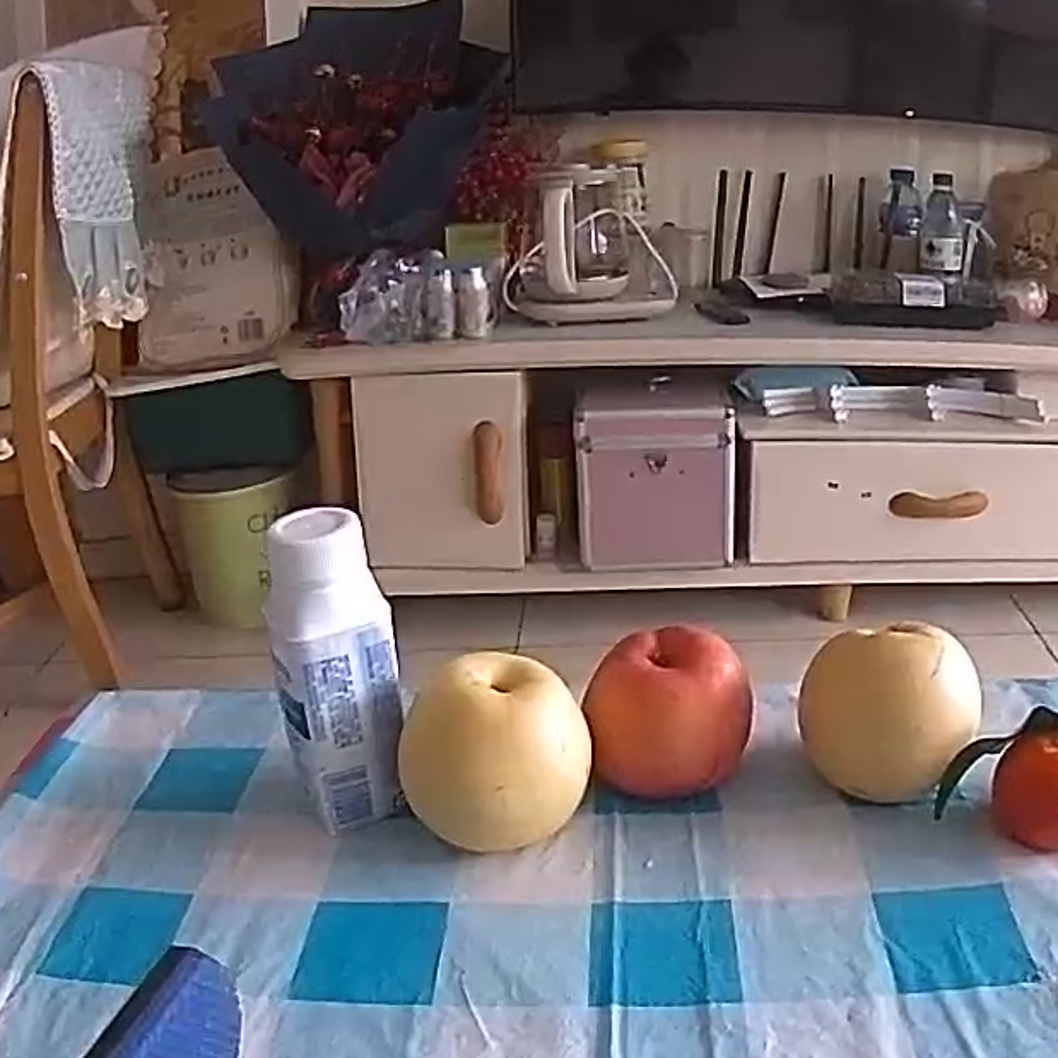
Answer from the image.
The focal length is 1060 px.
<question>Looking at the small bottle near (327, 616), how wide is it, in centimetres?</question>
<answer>About 4.9 centimetres.</answer>
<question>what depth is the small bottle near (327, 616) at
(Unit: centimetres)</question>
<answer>It's roughly 39.9 centimetres from the lens.</answer>
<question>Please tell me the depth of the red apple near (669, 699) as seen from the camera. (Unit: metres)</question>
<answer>It's roughly 0.440 metres from the lens.</answer>
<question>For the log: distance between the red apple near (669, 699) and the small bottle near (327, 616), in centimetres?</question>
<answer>Estimated: 14.4 centimetres.</answer>
